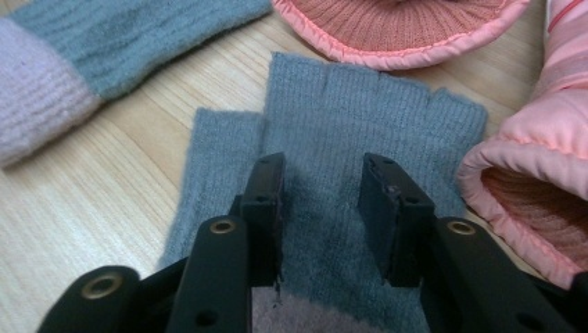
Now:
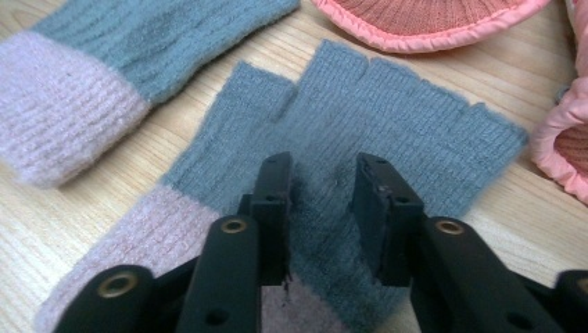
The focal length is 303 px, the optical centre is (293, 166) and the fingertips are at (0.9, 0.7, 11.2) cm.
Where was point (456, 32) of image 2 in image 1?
[412, 53]
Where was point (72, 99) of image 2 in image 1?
[21, 87]
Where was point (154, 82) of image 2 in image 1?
[106, 78]
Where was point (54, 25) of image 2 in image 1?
[30, 14]
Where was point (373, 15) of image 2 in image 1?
[334, 28]
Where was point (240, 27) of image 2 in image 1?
[201, 29]
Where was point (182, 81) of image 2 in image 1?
[134, 78]
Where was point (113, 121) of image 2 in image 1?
[57, 112]
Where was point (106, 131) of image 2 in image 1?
[49, 121]
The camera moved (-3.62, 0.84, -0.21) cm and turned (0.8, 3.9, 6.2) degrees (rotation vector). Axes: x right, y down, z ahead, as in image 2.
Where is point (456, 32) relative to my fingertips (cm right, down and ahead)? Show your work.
In image 1: (412, 53)
Lens distortion: small
Without the rotation = (412, 53) rotated by (-0.8, -3.9, -6.2) degrees = (376, 50)
Disparity in x = 376 - 456 = -80 px
Pixels from centre = 376 - 293 = 83 px
Depth = (focal length × move right - pixels from centre × move ahead) / disparity = (303 × (-3.62) - 83 × (-0.21)) / (-80) = (-1096.86 - (-17.43)) / (-80) = -1079.43 / (-80) = 13.5 cm
Right of the camera = (x - centre x) × depth / focal length = (456 - 293) × 13.5 / 303 = 7.3 cm
Down from the camera = (y - centre y) × depth / focal length = (32 - 166) × 13.5 / 303 = -6.0 cm
Offset = (right, down, depth) - fingertips = (7.3, -6.0, 13.5) - (0.9, 0.7, 11.2) = (6.4, -6.7, 2.3) cm
Would closing now pinch that exact spot? no
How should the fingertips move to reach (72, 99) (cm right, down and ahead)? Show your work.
In image 1: (21, 87)
Lens distortion: small
Without the rotation = (21, 87) rotated by (-0.8, -3.9, -6.2) degrees = (-25, 119)
Disparity in x = -25 - 72 = -97 px
Pixels from centre = -25 - 293 = -318 px
Depth = (focal length × move right - pixels from centre × move ahead) / disparity = (303 × (-3.62) - (-318) × (-0.21)) / (-97) = (-1096.86 - 66.78) / (-97) = -1163.64 / (-97) = 12.0 cm
Right of the camera = (x - centre x) × depth / focal length = (72 - 293) × 12.0 / 303 = -8.8 cm
Down from the camera = (y - centre y) × depth / focal length = (99 - 166) × 12.0 / 303 = -2.7 cm
Offset = (right, down, depth) - fingertips = (-8.8, -2.7, 12.0) - (0.9, 0.7, 11.2) = (-9.7, -3.4, 0.8) cm
Would closing now pinch that exact spot? no
